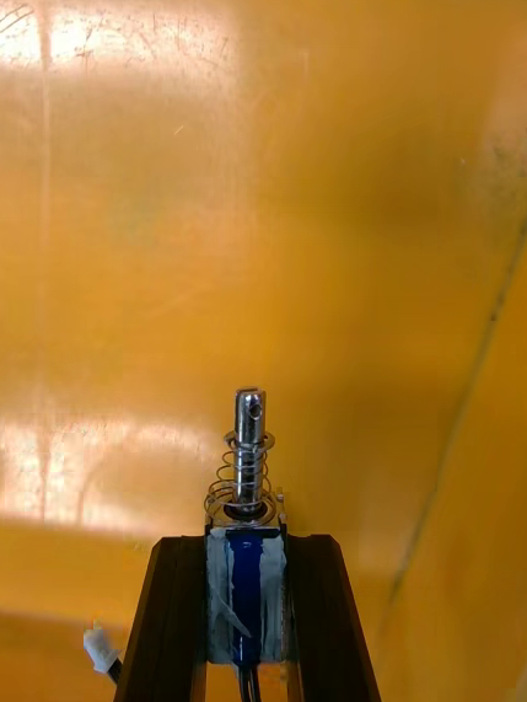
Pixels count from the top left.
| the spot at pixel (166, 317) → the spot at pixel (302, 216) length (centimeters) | 6 |
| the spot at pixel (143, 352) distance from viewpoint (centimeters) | 17 |
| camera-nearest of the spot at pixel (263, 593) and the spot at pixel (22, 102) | spot at pixel (263, 593) |
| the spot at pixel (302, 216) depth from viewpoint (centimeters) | 15 |
